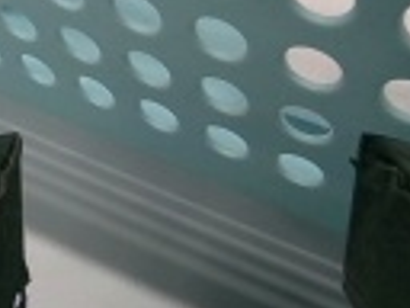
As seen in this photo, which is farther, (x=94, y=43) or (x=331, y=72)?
(x=94, y=43)

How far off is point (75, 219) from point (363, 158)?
0.073 metres

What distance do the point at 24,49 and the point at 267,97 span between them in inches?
2.20

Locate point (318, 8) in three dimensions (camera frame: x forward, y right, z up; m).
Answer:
(0.098, 0.015, 0.020)

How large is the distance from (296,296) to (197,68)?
5.3 cm

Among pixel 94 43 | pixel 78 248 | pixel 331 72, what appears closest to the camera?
pixel 331 72

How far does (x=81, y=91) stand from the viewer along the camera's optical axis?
14.5 centimetres

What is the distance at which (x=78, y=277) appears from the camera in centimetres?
14.6

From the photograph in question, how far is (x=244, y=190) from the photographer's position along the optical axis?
0.487 ft

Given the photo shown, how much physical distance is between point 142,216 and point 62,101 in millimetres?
31

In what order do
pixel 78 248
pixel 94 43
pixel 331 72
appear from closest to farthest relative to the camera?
pixel 331 72 → pixel 94 43 → pixel 78 248

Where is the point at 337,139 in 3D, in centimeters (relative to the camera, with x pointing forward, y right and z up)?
(11.7, 2.1, 0.2)

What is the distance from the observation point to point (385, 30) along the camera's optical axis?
9.1cm

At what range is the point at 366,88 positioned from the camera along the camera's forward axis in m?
0.103

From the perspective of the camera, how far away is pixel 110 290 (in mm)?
144

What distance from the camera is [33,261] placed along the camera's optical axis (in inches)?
5.84

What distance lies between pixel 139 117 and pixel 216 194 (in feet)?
0.085

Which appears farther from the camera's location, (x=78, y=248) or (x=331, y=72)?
(x=78, y=248)

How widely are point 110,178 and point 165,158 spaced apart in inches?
0.56

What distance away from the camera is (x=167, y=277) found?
0.146 metres

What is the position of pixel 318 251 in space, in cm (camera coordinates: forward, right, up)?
(14.8, 2.3, -2.0)

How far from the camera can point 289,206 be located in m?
0.145
